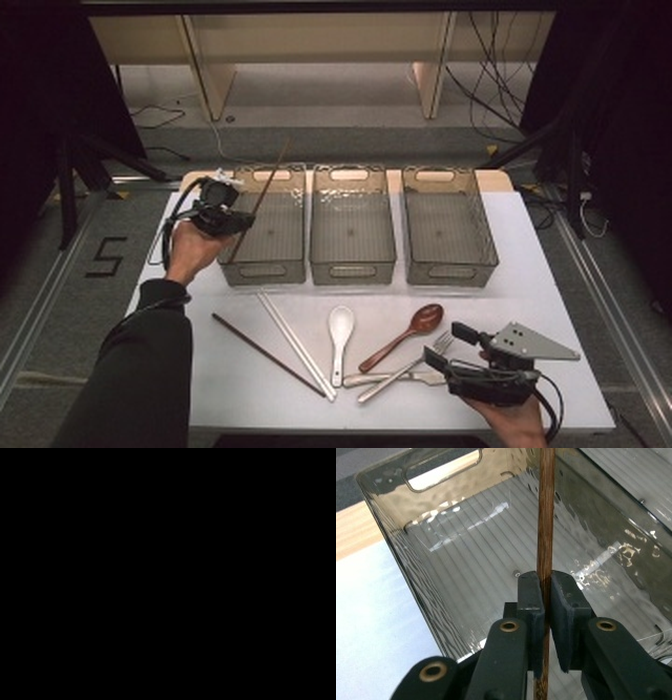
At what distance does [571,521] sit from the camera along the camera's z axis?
22.9 cm

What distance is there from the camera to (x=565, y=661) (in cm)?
7.6

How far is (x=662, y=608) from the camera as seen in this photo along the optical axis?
6.84 inches

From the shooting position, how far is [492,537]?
0.822 ft

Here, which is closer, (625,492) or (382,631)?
(625,492)

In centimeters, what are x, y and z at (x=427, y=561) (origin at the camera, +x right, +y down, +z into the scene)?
(-7.9, -1.4, 24.7)

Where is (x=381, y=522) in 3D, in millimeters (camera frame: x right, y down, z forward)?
(-93, -40, 183)

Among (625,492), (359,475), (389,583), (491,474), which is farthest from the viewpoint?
(491,474)

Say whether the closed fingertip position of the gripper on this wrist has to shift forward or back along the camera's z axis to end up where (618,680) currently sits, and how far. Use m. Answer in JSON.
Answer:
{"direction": "back", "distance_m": 0.064}

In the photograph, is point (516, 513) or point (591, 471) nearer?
point (591, 471)

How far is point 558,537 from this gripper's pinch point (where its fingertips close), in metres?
0.143

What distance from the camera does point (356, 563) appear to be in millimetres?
258

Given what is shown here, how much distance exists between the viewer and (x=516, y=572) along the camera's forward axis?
0.754 feet

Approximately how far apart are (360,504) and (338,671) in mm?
205

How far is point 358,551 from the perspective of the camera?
0.264 m

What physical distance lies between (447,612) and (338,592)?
0.389 feet

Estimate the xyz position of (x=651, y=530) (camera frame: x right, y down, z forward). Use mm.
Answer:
(104, -31, 151)

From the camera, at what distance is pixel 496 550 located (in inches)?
9.58

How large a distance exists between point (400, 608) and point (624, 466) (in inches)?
11.98

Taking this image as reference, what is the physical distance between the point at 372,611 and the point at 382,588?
0.024m

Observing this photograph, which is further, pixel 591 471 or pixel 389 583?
pixel 389 583

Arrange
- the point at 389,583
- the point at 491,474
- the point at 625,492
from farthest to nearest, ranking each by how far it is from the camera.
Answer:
the point at 491,474
the point at 389,583
the point at 625,492

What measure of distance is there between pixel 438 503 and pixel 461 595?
0.380 ft

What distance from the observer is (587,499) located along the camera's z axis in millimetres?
187

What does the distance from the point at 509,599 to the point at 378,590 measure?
0.438 feet

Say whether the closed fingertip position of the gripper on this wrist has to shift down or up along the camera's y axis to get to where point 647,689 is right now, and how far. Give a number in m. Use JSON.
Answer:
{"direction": "down", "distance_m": 0.016}

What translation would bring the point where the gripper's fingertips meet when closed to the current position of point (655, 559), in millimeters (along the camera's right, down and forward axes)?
(90, -18, 43)
